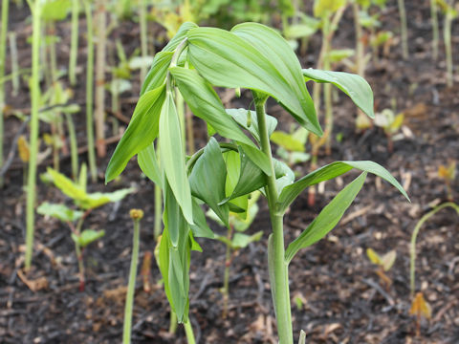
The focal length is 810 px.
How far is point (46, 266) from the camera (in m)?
1.17
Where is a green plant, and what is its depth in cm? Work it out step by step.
Location: (236, 224)
Edge pixels: (225, 317), (238, 155)
Size in pixels = sqrt((238 - 225)**2 + (317 - 155)**2) = 163 px
Real size ~ 19.6 cm
Distance = focal length * real size / size in pixels = 810 * 19.6 / 163 = 97.4 cm
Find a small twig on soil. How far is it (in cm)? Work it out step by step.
Location: (380, 290)
Edge pixels: (362, 278), (394, 304)
Size in pixels = sqrt((394 - 362)**2 + (304 - 278)**2) = 41 px
Real size ~ 5.3 cm
Distance = focal length * real size / size in pixels = 810 * 5.3 / 41 = 104.7 cm
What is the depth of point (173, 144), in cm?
61.4
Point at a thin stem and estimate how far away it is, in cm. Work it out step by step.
Location: (448, 47)
Edge pixels: (448, 10), (449, 86)
Size in pixels = sqrt((449 - 448)**2 + (86 - 10)**2) = 76 px
Real size ~ 14.5 cm
Distance = focal length * real size / size in pixels = 810 * 14.5 / 76 = 154.5 cm
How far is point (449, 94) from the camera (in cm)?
151.8
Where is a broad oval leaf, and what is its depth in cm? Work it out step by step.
Location: (246, 71)
Edge pixels: (188, 33), (321, 130)
Size in pixels = sqrt((321 - 188)**2 + (130 - 33)**2) = 165 px
Real size ~ 12.6 cm
Distance = focal length * real size / size in pixels = 810 * 12.6 / 165 = 61.9 cm
